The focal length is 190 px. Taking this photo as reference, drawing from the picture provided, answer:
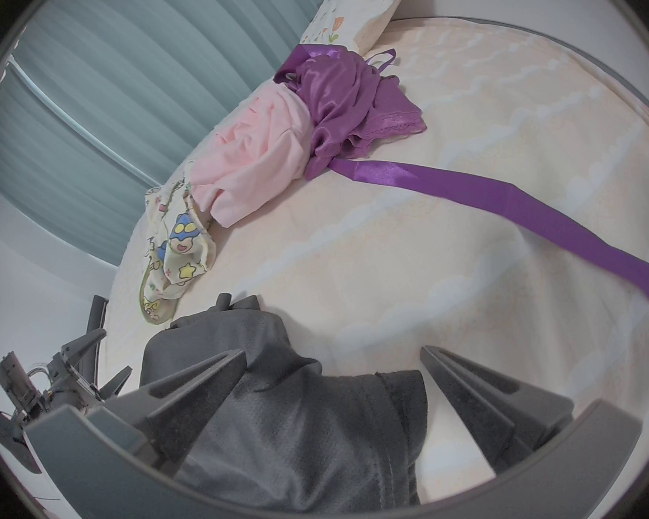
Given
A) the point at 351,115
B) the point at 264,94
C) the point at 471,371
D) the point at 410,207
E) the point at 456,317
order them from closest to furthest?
the point at 471,371
the point at 456,317
the point at 410,207
the point at 351,115
the point at 264,94

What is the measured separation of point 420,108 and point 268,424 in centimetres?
26.8

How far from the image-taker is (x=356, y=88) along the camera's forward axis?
0.460ft

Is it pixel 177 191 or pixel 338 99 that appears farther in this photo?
pixel 177 191

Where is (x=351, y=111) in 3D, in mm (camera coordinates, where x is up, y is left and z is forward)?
(131, -24, 143)

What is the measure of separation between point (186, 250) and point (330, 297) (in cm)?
18.0

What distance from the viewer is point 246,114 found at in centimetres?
20.8

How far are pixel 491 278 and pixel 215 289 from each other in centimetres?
23.2

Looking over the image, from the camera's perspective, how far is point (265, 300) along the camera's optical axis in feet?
0.488

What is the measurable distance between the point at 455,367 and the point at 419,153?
143mm

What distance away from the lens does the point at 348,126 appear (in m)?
0.143

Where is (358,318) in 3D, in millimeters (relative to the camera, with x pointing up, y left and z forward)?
(-34, -20, 108)

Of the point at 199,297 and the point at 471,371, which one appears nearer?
the point at 471,371

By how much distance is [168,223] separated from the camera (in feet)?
0.627

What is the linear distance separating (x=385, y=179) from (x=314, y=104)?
0.105 meters

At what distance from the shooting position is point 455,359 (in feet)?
0.216

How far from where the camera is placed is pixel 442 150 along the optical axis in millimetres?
117

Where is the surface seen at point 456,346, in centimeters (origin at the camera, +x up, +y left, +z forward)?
(-4.3, -6.4, 7.7)

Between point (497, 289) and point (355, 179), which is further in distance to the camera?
point (355, 179)

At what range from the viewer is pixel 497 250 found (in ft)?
0.260

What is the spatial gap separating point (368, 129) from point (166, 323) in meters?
0.346

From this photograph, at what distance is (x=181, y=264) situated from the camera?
198mm

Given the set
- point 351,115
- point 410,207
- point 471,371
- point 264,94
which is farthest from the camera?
point 264,94
